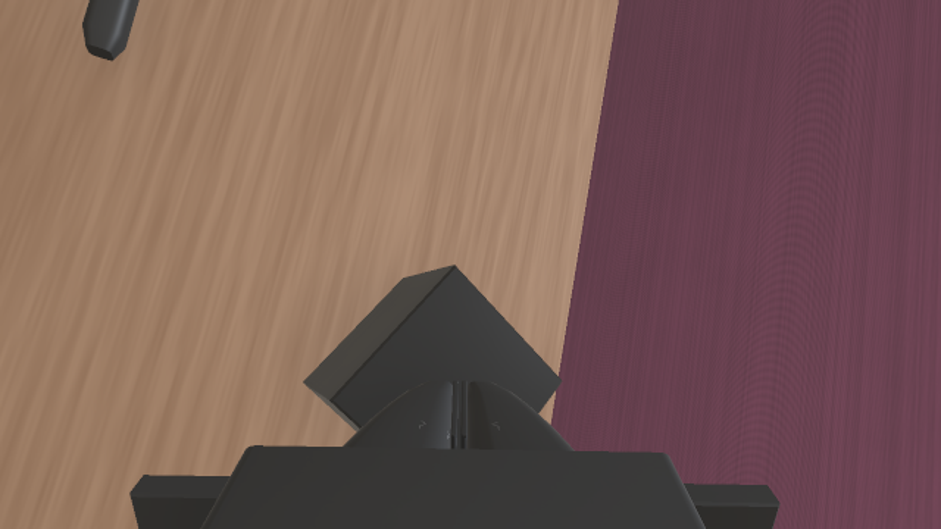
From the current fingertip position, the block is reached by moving 1.0 centimetres left, 1.0 centimetres up and 1.3 centimetres forward.
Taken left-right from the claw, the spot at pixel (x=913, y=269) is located 25.9 centimetres right.
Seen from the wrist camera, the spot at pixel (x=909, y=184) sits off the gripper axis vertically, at 2.3 centimetres up.
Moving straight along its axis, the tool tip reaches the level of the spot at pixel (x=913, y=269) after 15.3 centimetres.
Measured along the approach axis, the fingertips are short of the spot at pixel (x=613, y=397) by 29.4 centimetres.
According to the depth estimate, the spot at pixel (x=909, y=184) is 32.6 centimetres from the camera.
